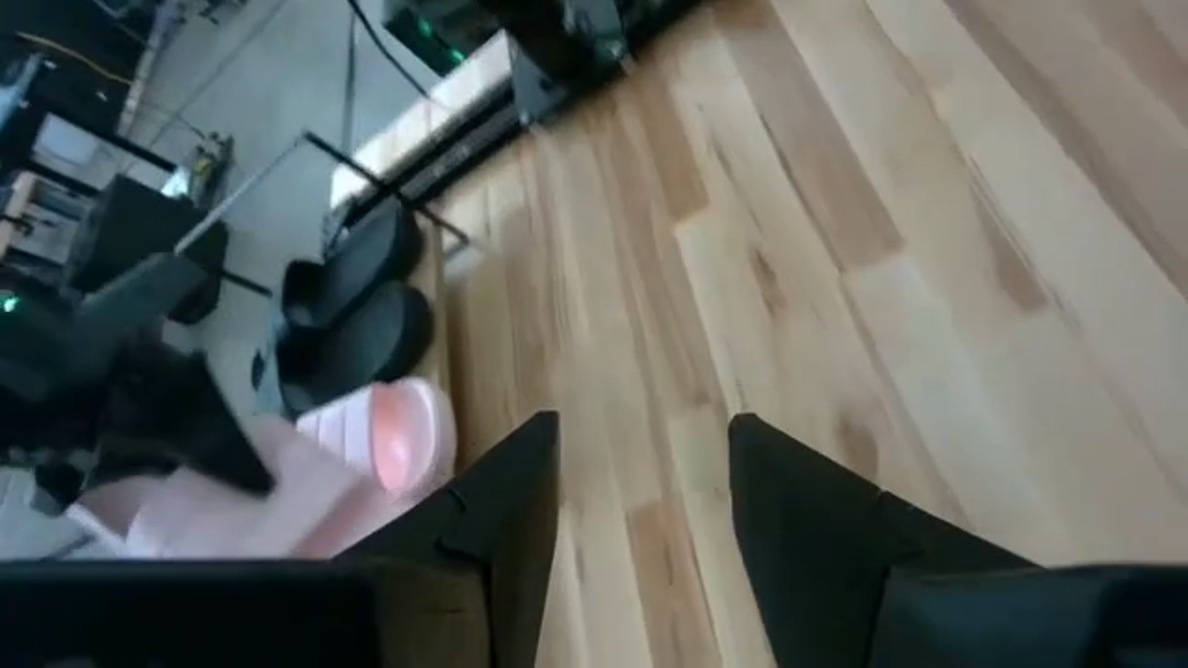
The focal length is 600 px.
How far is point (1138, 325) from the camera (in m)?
0.281
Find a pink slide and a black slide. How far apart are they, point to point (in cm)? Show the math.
Pink slide: at (151, 520), depth ≈ 27.7 cm
Black slide: at (368, 351), depth ≈ 50.6 cm
Gap in the image plane ≈ 7.6 cm
Depth gap = 50.6 − 27.7 = 22.9 cm
Distance = √(gap in the image plane² + depth gap²) = √(7.6² + 22.9²) = 24.1 cm
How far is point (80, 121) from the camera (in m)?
3.518
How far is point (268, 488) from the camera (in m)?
0.296
